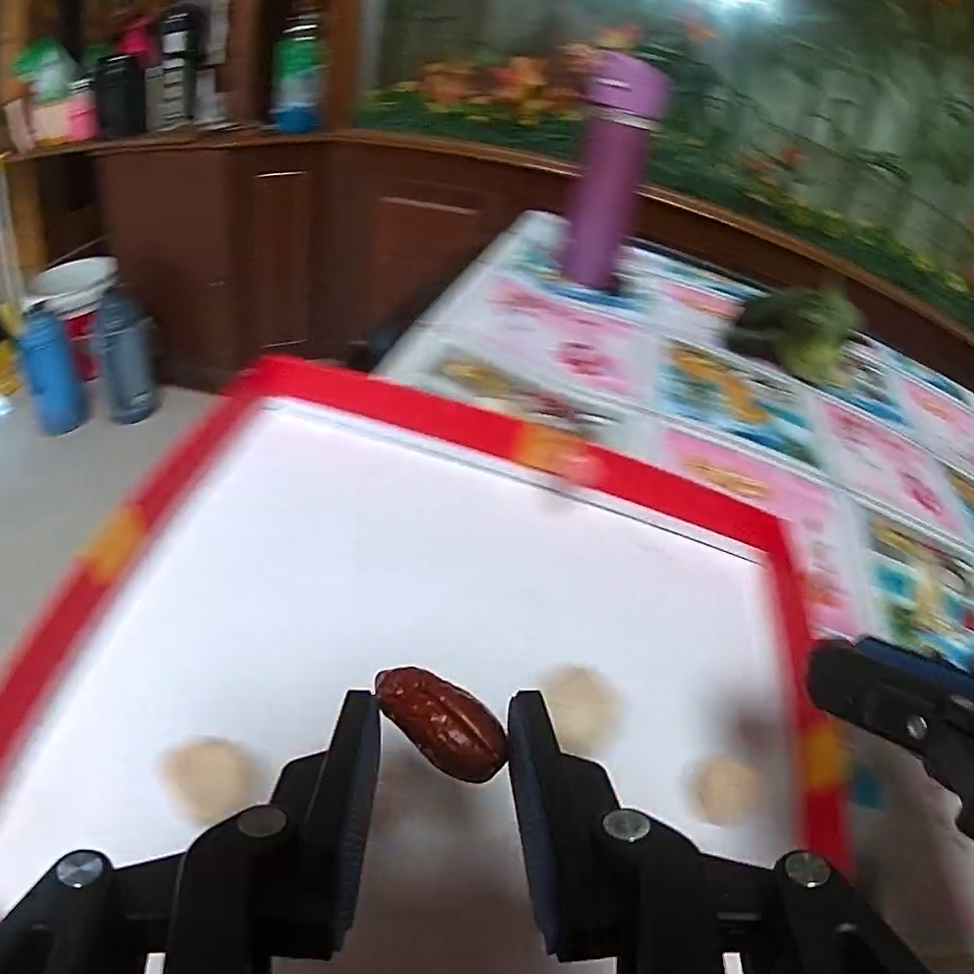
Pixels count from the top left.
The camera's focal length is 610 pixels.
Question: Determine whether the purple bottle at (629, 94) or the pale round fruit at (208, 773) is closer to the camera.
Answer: pale round fruit

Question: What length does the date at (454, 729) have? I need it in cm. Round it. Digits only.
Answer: 3

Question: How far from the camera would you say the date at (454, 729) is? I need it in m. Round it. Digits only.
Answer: 0.12

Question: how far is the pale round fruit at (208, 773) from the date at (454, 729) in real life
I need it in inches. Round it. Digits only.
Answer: 3

